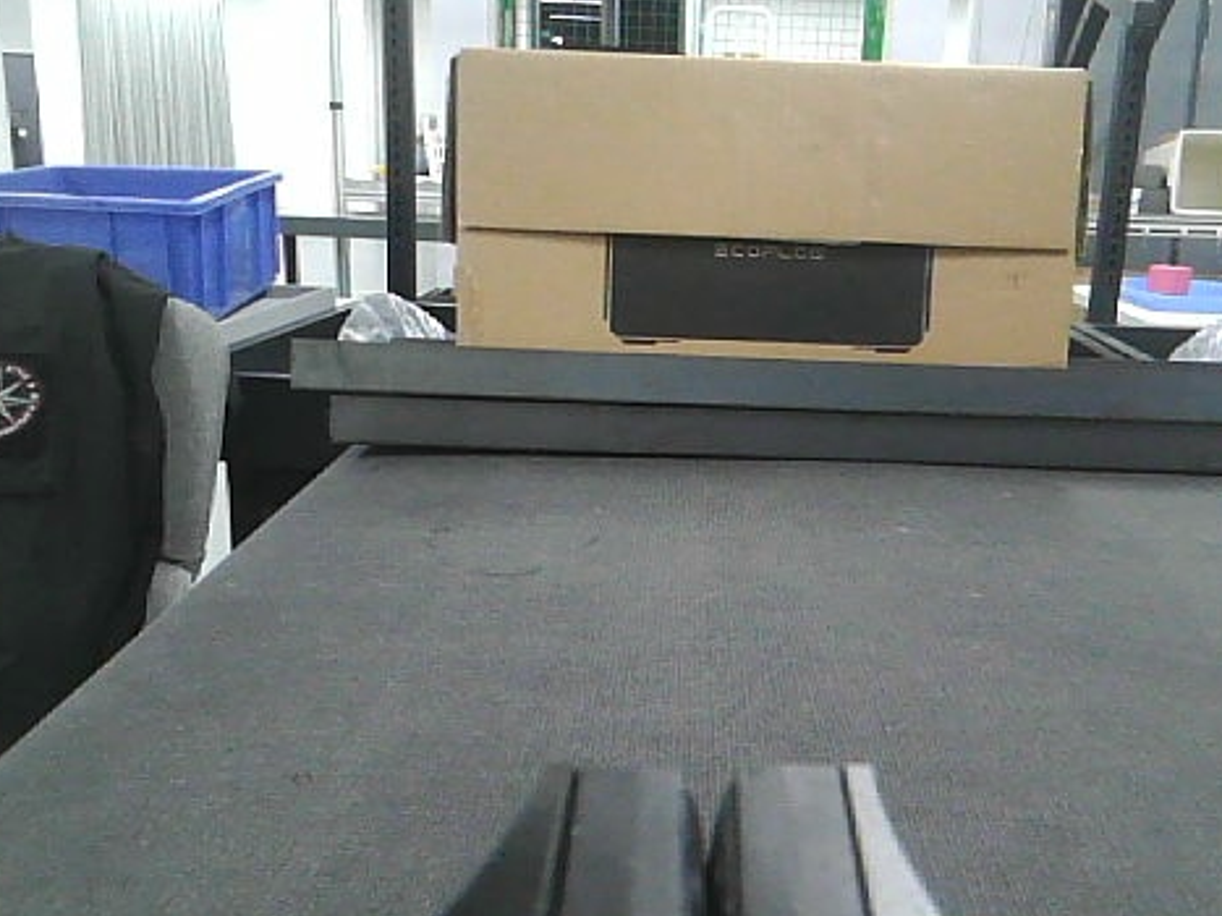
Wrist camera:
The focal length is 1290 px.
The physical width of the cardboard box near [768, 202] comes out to 0.21 m.
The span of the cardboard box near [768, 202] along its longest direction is 0.45 m.
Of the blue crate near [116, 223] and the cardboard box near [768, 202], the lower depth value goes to the cardboard box.
